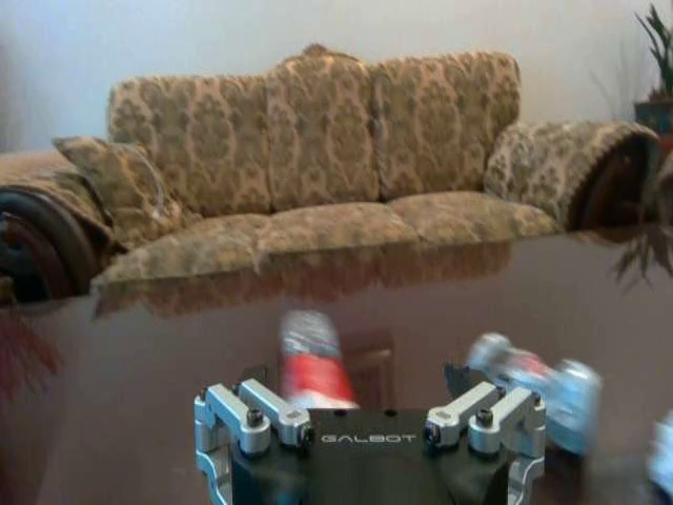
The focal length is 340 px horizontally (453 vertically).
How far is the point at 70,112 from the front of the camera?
1.771m

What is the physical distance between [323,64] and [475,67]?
0.732m

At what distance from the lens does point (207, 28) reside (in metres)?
1.756

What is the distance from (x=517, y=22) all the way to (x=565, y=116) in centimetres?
51.6

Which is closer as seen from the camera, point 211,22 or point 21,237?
point 21,237

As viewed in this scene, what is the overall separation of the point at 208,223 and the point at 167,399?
3.712 ft

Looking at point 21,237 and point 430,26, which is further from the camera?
point 430,26

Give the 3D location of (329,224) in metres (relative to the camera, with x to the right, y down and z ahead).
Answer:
(-0.036, -0.087, 1.185)

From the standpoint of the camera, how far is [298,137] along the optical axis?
1603 millimetres

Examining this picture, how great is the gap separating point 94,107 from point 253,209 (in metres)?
1.010

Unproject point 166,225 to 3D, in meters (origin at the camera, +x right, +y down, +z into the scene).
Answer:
(-0.668, -0.093, 1.308)

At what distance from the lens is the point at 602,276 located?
57.0 centimetres

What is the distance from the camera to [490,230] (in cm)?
113.3

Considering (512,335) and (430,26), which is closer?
(512,335)

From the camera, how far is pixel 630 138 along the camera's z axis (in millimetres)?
1117

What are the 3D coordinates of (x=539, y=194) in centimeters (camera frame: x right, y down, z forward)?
(74.5, -17.8, 126.4)

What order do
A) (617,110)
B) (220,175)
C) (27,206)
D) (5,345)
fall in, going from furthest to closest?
(617,110)
(220,175)
(27,206)
(5,345)

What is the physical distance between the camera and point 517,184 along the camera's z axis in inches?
55.26

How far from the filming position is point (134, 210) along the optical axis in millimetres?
1215

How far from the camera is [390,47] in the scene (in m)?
1.856

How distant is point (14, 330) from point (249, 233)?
29.01 inches

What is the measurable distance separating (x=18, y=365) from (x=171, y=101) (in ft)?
4.231

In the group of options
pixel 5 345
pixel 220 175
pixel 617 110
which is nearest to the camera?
pixel 5 345
